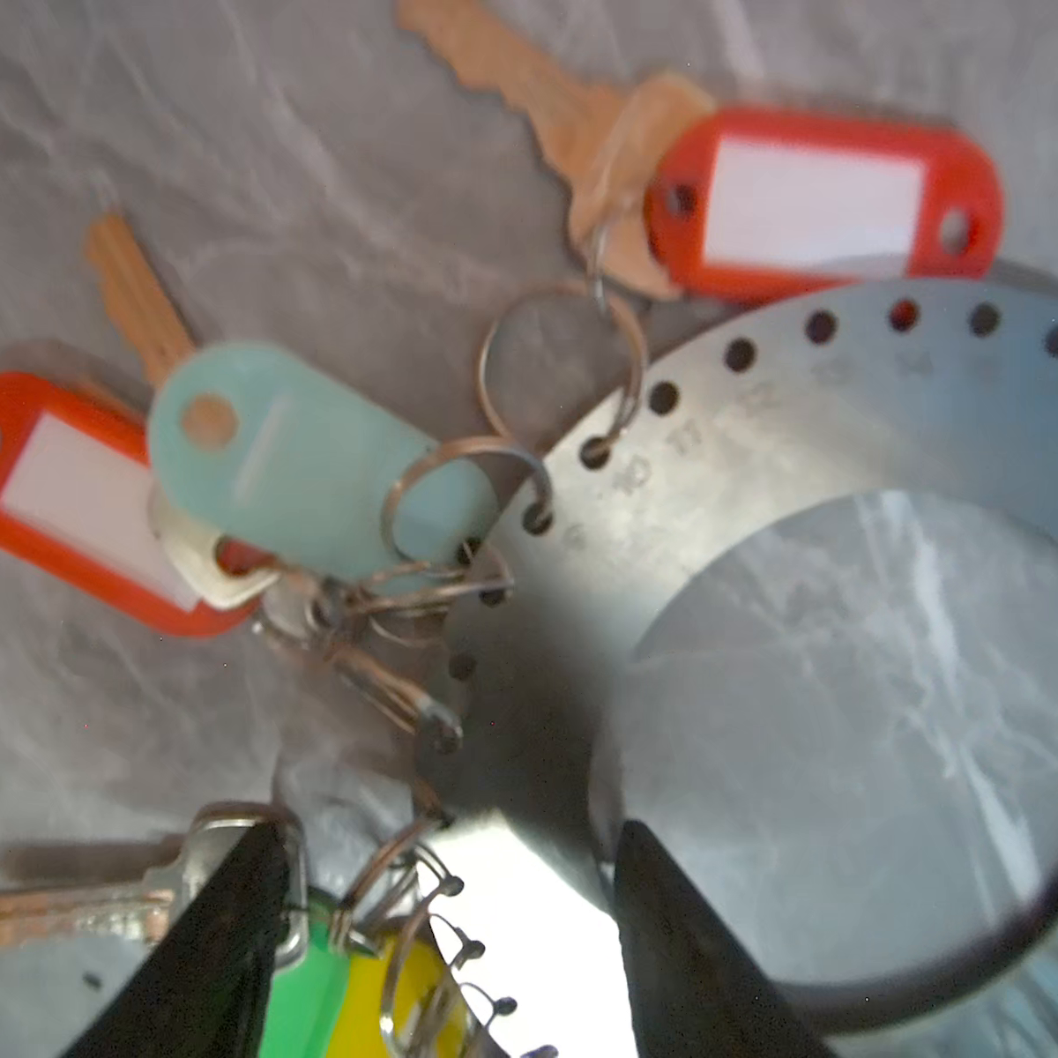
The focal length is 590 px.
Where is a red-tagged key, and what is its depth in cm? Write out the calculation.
Position in the image: (791, 200)
Opposite edges: (644, 204), (1001, 204)
Size in the image = 1001 - 644 = 357 px
Physical size ≈ 4.9 cm
Depth = focal length · physical size / size in the image = 590 · 4.9 / 357 = 8.1 cm
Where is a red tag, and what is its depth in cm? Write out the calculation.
Position in the image: (39, 460)
Opposite edges: (61, 579), (140, 425)
Size in the image = √((140 - 61)² + (579 - 425)²) = 173 px
Physical size ≈ 2.5 cm
Depth = focal length · physical size / size in the image = 590 · 2.5 / 173 = 8.5 cm
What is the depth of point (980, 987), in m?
0.104
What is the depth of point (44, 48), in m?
0.080
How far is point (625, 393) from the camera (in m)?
0.086
